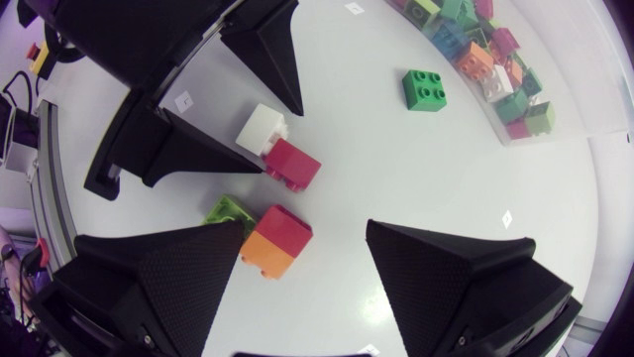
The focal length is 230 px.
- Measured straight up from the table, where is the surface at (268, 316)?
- Its height is 0cm.
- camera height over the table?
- It's 17cm up.
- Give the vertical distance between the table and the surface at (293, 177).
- It's 3cm up.
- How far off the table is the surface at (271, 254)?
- It's 3cm up.
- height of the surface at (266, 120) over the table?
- It's 3cm up.
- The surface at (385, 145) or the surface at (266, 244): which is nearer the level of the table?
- The surface at (385, 145) is lower.
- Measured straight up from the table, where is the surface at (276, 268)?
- Its height is 3cm.
